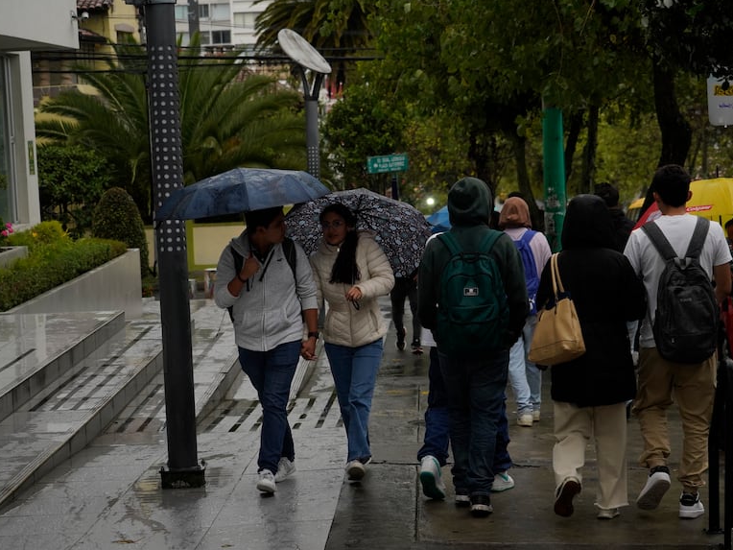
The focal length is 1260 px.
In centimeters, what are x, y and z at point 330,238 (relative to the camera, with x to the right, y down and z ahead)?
(-22, -23, 787)

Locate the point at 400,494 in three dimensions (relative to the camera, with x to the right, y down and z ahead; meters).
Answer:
(0.21, 1.32, 7.57)

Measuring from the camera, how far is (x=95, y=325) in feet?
44.3

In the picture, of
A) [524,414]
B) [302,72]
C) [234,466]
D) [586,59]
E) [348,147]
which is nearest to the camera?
[234,466]

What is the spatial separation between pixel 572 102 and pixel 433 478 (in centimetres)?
656

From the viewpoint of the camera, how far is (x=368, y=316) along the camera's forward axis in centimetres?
786

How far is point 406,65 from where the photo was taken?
19.4 meters

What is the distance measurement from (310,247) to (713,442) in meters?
2.86

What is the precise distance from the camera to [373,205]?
7.87 meters

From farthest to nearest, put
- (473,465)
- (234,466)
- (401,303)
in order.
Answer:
(401,303)
(234,466)
(473,465)

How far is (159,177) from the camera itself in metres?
7.71

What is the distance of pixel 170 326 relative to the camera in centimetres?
778

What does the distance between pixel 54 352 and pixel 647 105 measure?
40.9ft

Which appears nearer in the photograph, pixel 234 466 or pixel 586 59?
pixel 234 466

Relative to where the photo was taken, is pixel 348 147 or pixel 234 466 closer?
pixel 234 466

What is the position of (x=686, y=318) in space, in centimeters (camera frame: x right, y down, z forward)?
(174, 24, 681)

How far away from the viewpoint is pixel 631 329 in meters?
9.57

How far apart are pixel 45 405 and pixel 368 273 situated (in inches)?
146

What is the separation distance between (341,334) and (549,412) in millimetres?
3488

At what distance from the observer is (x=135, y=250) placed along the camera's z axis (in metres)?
21.5

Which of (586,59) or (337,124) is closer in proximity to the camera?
(586,59)

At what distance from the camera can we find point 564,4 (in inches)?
468

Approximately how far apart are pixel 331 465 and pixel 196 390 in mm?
3368
